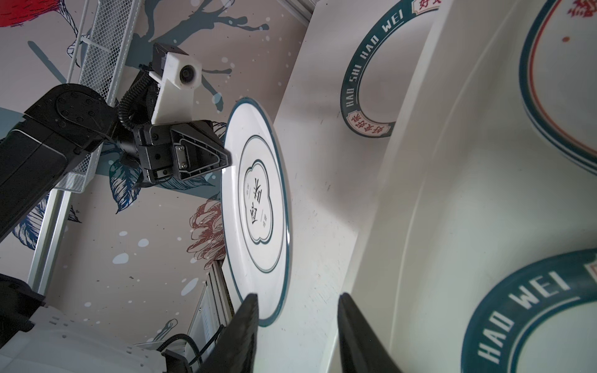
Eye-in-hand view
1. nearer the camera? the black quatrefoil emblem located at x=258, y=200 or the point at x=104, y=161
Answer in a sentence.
Of the black quatrefoil emblem located at x=258, y=200 and the point at x=104, y=161, nearest the camera position is the black quatrefoil emblem located at x=258, y=200.
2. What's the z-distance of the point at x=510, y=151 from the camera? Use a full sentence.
The camera's distance to the point at x=510, y=151 comes out to 166 mm.
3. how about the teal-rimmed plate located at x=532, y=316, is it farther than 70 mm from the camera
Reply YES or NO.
YES.
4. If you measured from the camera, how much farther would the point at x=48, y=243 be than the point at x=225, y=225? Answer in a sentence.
With the point at x=225, y=225 set to zero depth, the point at x=48, y=243 sits at 186 mm.
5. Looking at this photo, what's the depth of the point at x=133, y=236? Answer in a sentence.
The camera sees the point at x=133, y=236 at a depth of 539 mm.
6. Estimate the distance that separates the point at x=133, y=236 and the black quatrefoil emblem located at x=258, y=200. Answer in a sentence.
The real-world distance between the point at x=133, y=236 and the black quatrefoil emblem located at x=258, y=200 is approximately 534 mm.
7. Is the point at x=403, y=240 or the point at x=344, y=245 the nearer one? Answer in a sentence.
Depth-wise, of the point at x=403, y=240 and the point at x=344, y=245, the nearer is the point at x=403, y=240.
